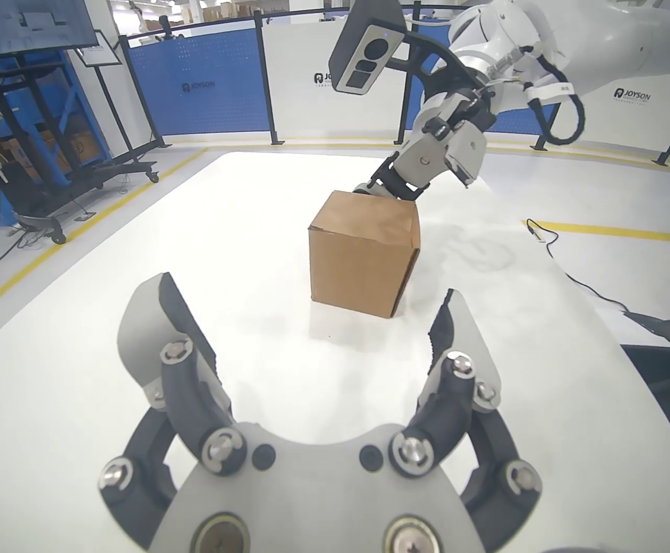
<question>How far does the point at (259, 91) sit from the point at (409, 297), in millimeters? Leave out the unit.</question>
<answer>3234</answer>
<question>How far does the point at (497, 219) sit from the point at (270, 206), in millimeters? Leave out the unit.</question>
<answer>363</answer>
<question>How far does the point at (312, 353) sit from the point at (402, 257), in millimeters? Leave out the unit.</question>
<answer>106</answer>
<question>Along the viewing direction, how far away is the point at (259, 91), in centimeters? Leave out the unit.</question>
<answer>262.8</answer>
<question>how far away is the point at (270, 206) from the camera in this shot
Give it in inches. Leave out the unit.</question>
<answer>16.2</answer>
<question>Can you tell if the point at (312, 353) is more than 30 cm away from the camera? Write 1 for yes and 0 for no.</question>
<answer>0</answer>
